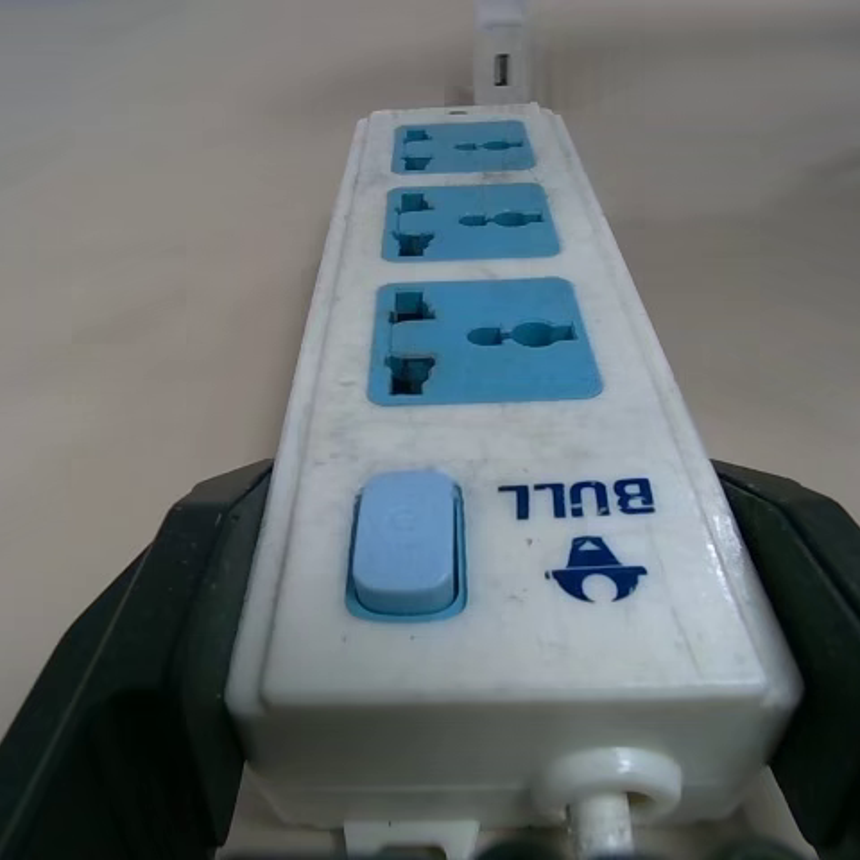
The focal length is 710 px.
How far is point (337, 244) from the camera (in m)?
0.135
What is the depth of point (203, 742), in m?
0.062
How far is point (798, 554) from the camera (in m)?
0.069
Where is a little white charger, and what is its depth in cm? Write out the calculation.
Pixel: (497, 54)
Endpoints: (473, 52), (531, 52)
Span in pixels = 531 - 473 = 58 px
Actual span ≈ 2.0 cm
Distance = focal length × actual span / span in pixels = 710 × 2.0 / 58 = 24.5 cm
